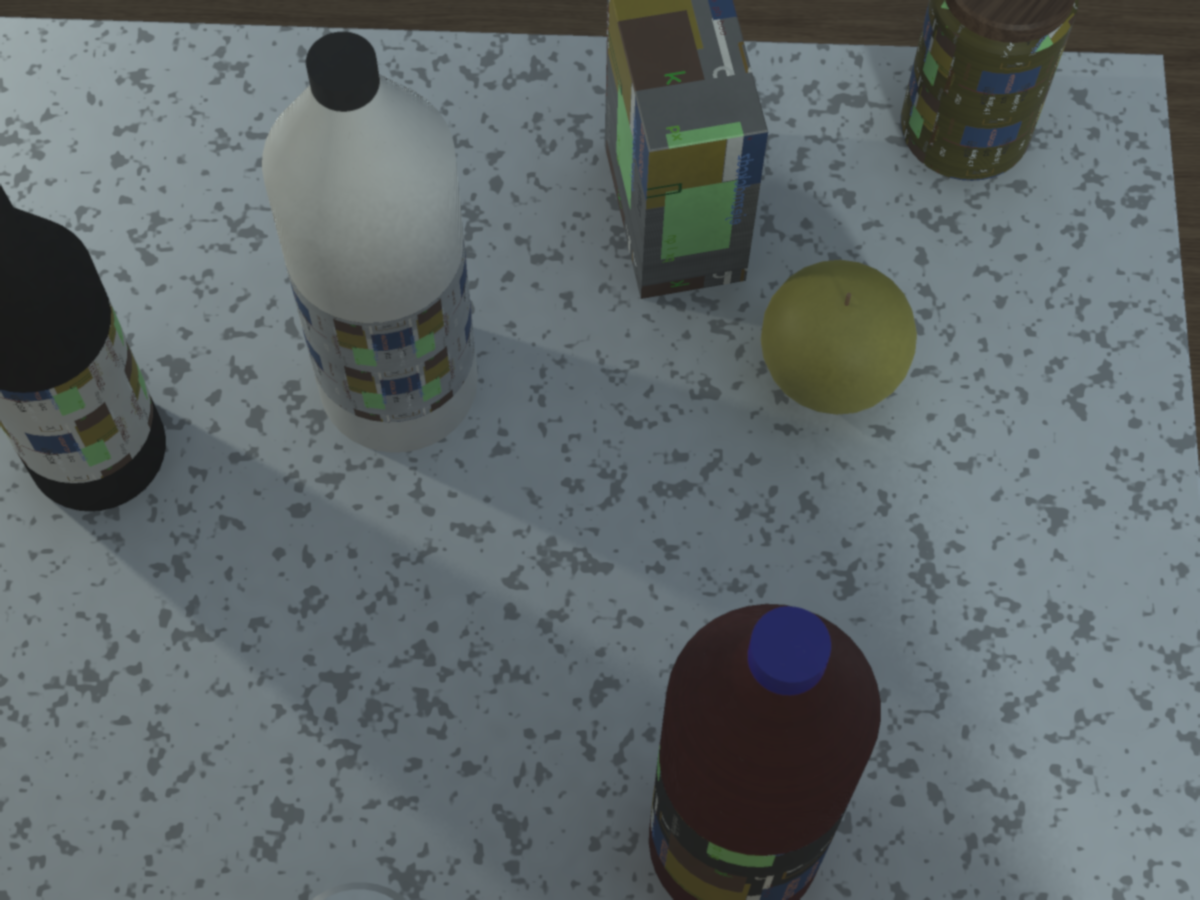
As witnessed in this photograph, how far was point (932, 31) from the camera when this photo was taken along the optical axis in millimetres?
1144

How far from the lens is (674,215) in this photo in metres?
1.125

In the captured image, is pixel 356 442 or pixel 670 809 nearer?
pixel 670 809

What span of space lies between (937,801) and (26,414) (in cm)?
49.5

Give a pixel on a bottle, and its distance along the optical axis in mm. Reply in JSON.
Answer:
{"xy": [374, 249], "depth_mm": 961}

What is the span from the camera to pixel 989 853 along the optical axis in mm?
1081

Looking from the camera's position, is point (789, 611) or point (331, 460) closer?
point (789, 611)

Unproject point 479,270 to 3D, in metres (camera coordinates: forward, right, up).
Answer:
(1.213, -0.068, 0.102)

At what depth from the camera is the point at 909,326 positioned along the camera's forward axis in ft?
3.717

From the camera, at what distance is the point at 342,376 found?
109.1 cm

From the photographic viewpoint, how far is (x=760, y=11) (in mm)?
2402

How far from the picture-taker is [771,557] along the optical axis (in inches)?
45.04

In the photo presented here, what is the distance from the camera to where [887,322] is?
3.677 feet

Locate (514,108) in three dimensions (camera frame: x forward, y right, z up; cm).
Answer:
(125.6, -5.0, 20.1)

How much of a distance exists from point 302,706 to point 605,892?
184 millimetres

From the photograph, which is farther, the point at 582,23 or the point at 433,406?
the point at 582,23

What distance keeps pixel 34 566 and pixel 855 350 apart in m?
0.450

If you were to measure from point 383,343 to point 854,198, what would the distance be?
0.329 metres
